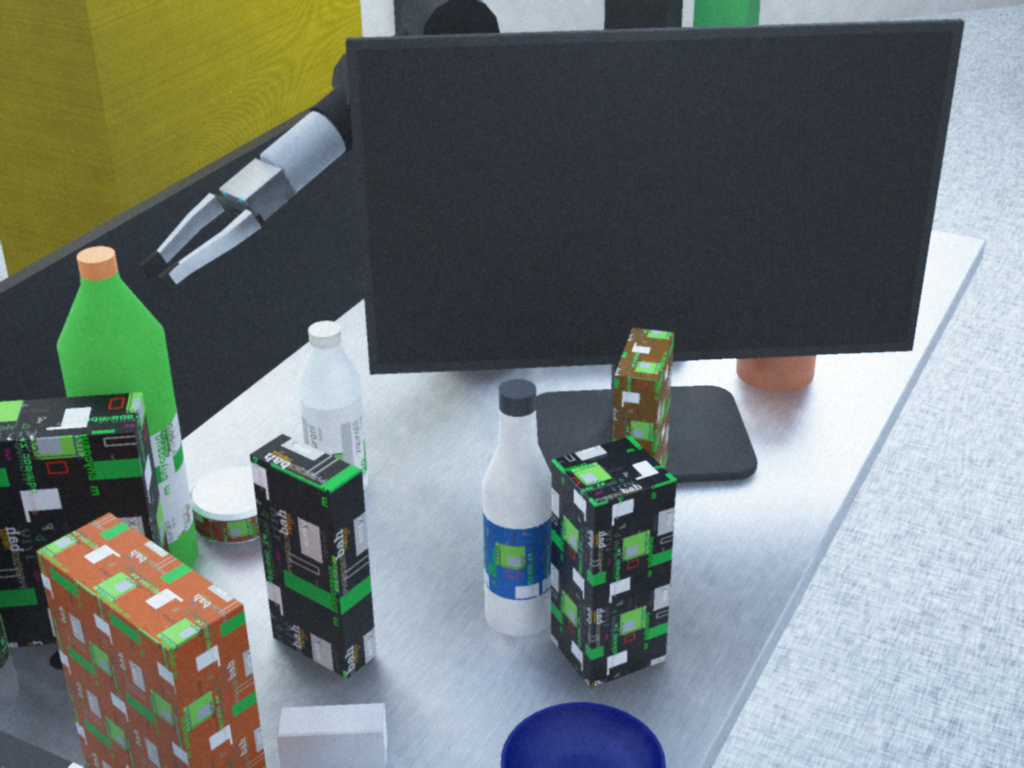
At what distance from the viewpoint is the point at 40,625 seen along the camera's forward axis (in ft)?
3.965

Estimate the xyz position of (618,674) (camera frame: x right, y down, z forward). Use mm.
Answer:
(88, 239, 1176)

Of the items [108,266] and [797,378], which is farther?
[797,378]

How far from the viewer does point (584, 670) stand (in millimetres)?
1169

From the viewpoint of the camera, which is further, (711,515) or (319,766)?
(711,515)

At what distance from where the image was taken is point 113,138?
2.274 m

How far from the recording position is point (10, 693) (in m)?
1.156

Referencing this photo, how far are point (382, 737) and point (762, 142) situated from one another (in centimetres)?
63.6

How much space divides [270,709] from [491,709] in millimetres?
178

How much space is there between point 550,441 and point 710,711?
1.297ft

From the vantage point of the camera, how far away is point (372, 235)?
1.338 metres

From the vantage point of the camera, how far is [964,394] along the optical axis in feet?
8.909

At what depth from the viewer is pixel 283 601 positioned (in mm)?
1188

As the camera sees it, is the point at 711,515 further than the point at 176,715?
Yes

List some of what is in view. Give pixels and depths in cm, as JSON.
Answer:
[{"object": "can", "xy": [226, 506], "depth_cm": 132.9}]

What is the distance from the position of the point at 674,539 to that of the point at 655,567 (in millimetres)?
205

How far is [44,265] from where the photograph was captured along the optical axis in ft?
5.083

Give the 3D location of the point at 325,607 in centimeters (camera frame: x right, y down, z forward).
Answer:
(-15.1, 18.1, 115.3)
